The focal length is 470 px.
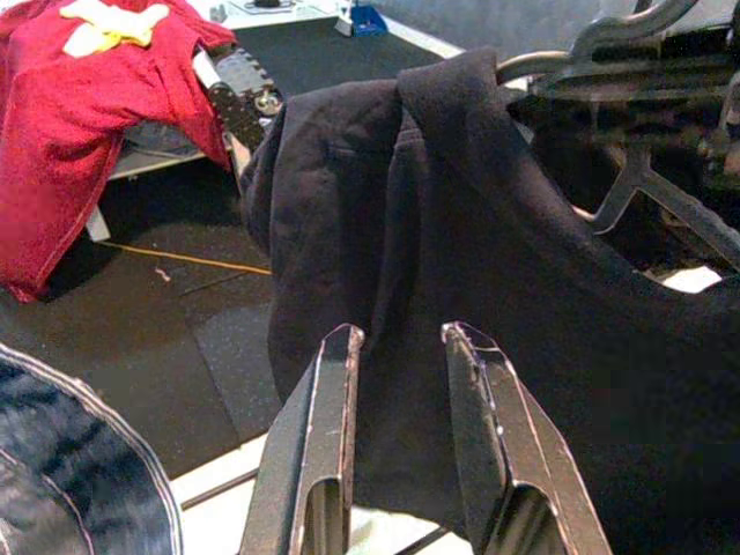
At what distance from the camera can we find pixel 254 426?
939 mm

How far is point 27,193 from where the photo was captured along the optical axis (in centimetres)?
101.9

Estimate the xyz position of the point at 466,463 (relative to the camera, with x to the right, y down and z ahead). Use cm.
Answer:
(1.7, 3.4, 8.7)

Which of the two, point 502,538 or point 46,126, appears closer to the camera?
point 502,538

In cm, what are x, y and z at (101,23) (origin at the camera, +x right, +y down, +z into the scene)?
(-64.5, -59.8, 111.2)

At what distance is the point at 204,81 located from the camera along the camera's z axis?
1043 millimetres

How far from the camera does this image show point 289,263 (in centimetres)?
29.6

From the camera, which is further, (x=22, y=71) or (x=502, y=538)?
(x=22, y=71)

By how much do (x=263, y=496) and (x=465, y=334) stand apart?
5.3cm

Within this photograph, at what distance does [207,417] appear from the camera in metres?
0.95

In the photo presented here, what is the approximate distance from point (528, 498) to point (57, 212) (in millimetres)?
1231

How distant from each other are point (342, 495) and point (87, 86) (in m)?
1.21

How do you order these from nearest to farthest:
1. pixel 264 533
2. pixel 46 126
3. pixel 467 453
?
pixel 264 533, pixel 467 453, pixel 46 126

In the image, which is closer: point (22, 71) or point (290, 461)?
point (290, 461)

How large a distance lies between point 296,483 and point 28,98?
1.23 meters

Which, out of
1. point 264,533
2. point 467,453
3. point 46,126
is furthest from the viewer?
point 46,126

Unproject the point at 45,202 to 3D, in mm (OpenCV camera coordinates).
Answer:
(-718, -162, 1028)

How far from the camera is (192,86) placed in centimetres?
105.2

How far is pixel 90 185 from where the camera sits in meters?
1.03

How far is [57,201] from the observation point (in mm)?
1033

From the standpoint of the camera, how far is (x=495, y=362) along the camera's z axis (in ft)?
0.29

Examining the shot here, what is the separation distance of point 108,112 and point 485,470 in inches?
45.62
